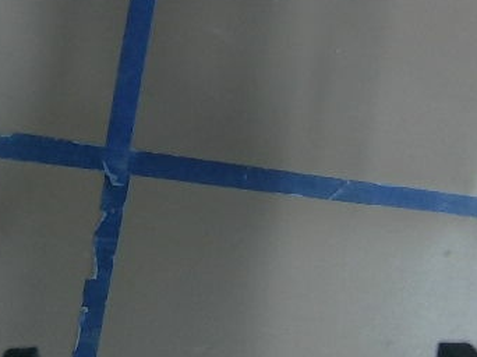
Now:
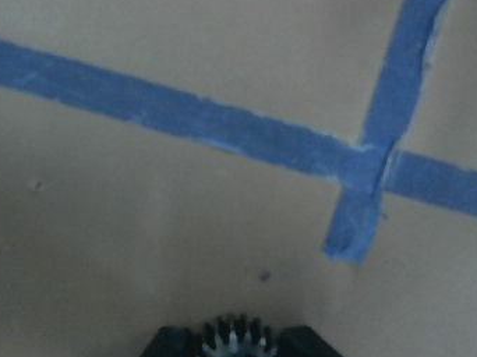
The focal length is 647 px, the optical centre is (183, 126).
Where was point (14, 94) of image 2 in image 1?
[438, 214]
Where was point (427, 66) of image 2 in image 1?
out of view
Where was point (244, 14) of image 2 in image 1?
out of view
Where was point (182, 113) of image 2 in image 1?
out of view
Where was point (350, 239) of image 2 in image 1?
out of view
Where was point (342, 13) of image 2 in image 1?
out of view
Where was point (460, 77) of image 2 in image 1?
out of view
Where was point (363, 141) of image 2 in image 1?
out of view
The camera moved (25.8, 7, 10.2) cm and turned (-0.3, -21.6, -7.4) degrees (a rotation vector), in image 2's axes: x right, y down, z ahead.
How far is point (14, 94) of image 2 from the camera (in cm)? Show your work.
Same point in image 1: (438, 214)
Lens distortion: small
Corrected for the turn = (438, 214) rotated by (0.3, 21.6, 7.4) degrees = (768, 293)
Parallax in x = 768 - 14 = 754 px
Pixels from centre = 768 - 183 = 585 px
Depth = (focal length * move right - pixels from centre * move ahead) / parallax = (647 * 25.8 - 585 * 10.2) / 754 = (16692.6 - 5967) / 754 = 10725.6 / 754 = 14.2 cm
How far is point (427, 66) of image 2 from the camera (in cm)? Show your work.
Same point in image 1: out of view, so can't triangulate
Estimated depth ~ 14.0 cm
